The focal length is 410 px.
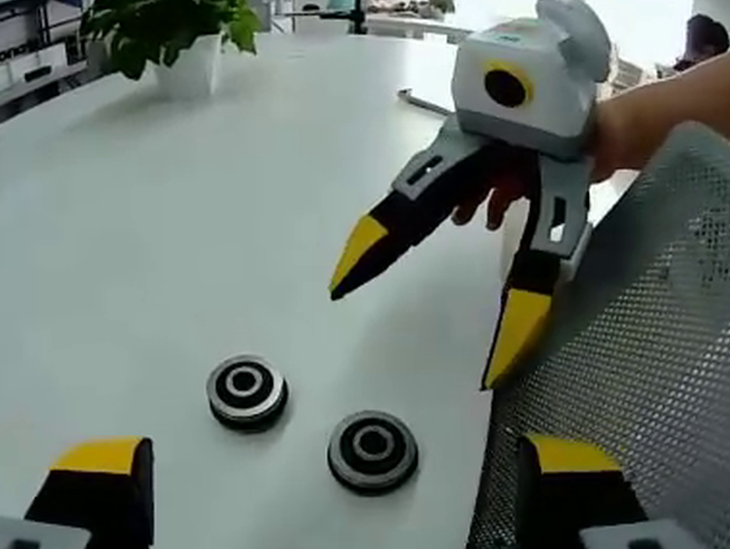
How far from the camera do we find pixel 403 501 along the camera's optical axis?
17.8cm

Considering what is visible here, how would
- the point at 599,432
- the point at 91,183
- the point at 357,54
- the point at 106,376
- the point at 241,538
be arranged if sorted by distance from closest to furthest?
the point at 241,538 → the point at 599,432 → the point at 106,376 → the point at 91,183 → the point at 357,54

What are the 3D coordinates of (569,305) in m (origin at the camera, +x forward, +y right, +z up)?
(0.238, 0.131, -0.021)

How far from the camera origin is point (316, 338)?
0.846ft

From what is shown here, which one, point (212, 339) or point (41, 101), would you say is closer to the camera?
point (212, 339)

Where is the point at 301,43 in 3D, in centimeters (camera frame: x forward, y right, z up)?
(129.1, -22.5, 83.0)

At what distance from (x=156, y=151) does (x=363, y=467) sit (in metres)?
0.49

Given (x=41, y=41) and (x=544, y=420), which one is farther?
(x=41, y=41)

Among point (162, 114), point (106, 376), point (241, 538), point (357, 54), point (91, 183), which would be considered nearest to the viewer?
point (241, 538)

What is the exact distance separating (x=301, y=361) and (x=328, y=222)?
156 millimetres

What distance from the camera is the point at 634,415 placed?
0.532 feet

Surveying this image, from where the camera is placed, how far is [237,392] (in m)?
0.20

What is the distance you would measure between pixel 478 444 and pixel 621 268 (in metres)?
0.13

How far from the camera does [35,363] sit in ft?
0.70

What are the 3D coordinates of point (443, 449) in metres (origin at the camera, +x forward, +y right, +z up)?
(0.201, 0.042, -0.094)

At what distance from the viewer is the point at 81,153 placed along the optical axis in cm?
49.4

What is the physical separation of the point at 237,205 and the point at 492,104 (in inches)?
10.59

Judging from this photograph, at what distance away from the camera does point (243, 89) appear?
2.421 ft

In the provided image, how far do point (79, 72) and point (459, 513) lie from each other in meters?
2.83

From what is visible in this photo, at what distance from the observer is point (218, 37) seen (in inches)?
26.17

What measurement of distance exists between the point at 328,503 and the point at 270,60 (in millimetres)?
1112

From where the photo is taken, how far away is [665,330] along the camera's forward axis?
165 mm

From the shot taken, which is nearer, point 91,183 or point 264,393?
point 264,393
